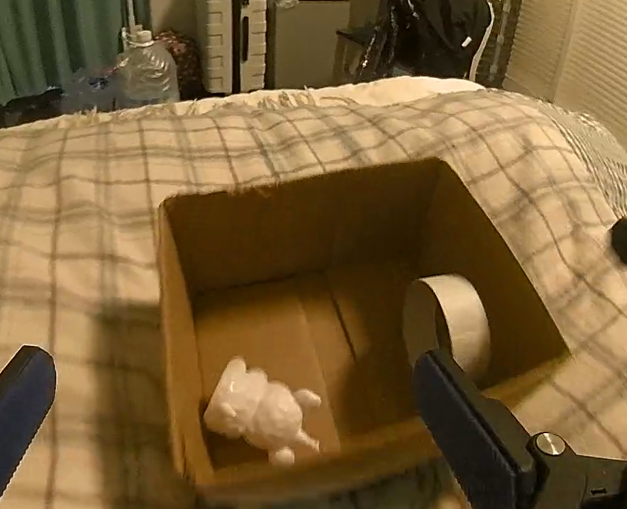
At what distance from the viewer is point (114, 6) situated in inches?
70.04

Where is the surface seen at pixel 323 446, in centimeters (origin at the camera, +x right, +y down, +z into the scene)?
(1.1, 13.0, 27.8)

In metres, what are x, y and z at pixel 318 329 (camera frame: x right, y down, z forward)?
(0.004, 0.059, 0.342)

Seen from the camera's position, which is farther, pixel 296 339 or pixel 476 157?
pixel 476 157

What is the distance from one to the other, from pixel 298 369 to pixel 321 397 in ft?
0.092

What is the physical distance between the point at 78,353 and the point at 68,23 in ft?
7.191

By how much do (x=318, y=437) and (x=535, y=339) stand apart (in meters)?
0.156

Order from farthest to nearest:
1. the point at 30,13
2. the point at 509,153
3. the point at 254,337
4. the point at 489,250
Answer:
the point at 30,13 → the point at 509,153 → the point at 254,337 → the point at 489,250

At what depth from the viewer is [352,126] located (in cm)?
50.9

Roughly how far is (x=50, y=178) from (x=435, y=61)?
1.347m

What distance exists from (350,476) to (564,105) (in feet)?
9.174

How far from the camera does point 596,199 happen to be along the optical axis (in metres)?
0.416

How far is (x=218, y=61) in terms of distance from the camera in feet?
5.910

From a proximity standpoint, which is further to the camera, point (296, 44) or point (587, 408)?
point (296, 44)

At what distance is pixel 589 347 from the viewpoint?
0.293 meters

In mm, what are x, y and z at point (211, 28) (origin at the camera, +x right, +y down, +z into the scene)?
(-412, -981, 1678)

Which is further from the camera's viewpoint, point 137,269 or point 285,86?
point 285,86

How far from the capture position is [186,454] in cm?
17.4

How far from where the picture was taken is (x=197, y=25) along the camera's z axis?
185.2 centimetres

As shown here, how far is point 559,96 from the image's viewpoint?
2298 mm

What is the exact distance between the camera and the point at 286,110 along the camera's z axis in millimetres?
559

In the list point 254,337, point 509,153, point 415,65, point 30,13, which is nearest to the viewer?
point 254,337

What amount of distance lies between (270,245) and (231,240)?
0.033 meters
